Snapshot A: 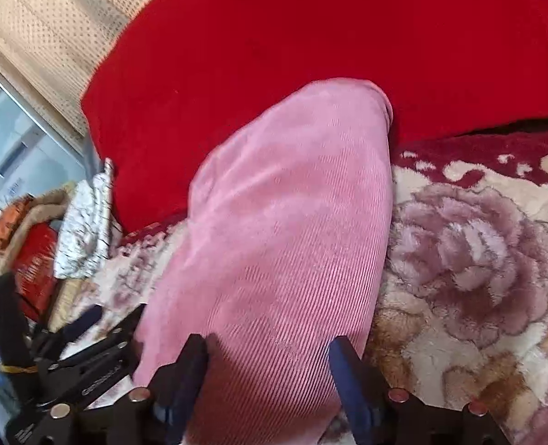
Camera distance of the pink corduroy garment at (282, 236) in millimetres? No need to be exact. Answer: approx. 154 mm
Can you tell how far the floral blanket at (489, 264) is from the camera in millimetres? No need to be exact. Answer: approx. 155 mm
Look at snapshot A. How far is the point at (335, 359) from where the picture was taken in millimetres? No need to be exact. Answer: approx. 98 mm
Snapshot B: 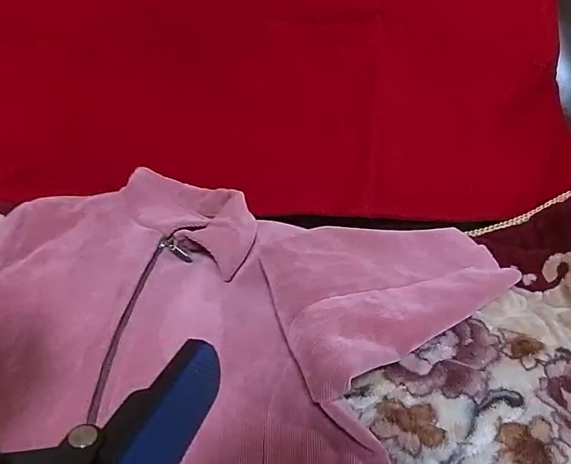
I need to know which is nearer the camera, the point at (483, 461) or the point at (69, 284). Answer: the point at (483, 461)
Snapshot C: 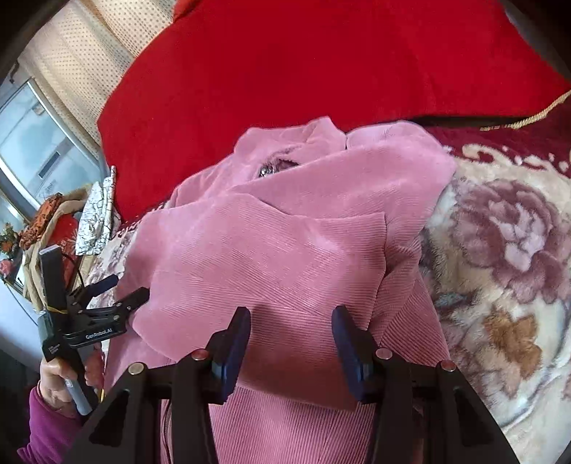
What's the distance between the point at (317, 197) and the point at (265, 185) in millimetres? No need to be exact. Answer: approx. 46 mm
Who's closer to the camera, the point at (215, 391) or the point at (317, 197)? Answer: the point at (215, 391)
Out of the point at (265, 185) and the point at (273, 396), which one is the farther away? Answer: the point at (265, 185)
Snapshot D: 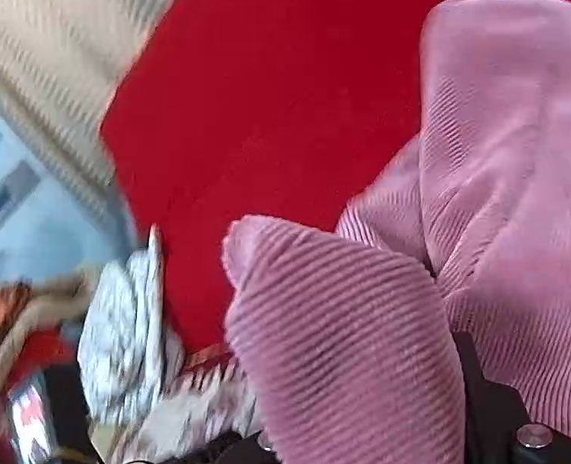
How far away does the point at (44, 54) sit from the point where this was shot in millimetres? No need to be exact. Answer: approx. 1022 mm
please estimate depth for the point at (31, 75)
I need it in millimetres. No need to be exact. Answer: approx. 1085 mm
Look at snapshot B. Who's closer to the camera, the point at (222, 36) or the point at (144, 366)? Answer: the point at (144, 366)
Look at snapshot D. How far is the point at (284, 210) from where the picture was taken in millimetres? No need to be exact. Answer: approx. 585 mm
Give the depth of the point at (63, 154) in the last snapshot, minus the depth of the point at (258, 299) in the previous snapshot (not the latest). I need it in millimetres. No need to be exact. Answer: 1101 mm
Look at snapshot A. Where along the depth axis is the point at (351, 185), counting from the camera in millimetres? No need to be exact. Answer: approx. 182 mm
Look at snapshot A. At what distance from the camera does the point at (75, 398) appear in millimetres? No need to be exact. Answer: approx. 119 mm
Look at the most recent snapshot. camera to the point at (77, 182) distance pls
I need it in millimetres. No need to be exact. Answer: approx. 1254 mm
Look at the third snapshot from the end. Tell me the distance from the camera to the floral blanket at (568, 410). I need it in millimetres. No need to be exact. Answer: approx. 301 mm
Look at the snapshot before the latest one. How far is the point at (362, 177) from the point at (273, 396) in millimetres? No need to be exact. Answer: approx. 157 mm
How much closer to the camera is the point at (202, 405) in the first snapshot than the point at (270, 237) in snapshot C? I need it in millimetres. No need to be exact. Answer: 58 mm
